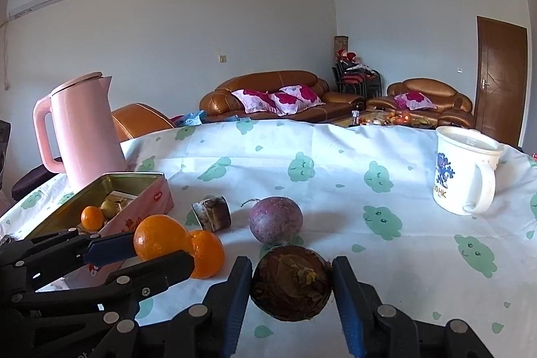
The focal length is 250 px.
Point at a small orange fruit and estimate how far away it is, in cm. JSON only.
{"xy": [159, 235], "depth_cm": 13.3}
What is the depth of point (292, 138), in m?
0.421
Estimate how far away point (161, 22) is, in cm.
189.3
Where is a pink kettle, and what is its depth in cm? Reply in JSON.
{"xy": [94, 151], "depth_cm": 35.3}
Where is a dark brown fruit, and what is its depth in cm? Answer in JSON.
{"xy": [290, 283], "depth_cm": 10.7}
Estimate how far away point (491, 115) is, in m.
2.796
